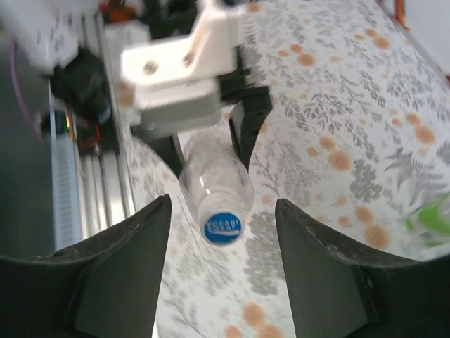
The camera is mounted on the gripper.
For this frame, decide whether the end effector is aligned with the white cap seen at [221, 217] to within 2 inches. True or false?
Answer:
true
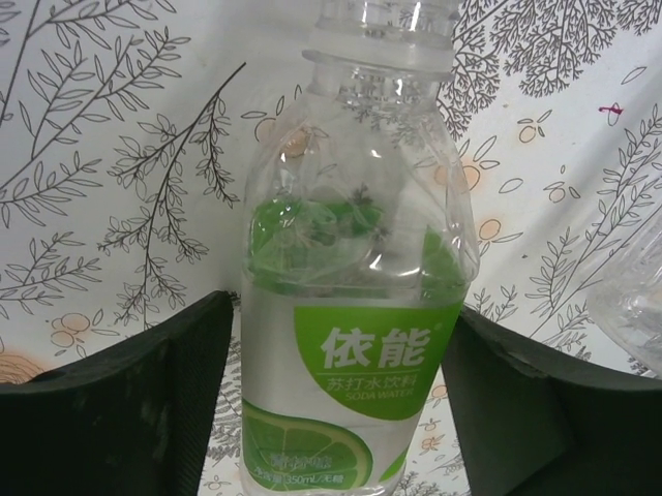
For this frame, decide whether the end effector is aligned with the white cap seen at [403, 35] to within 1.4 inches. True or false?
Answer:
false
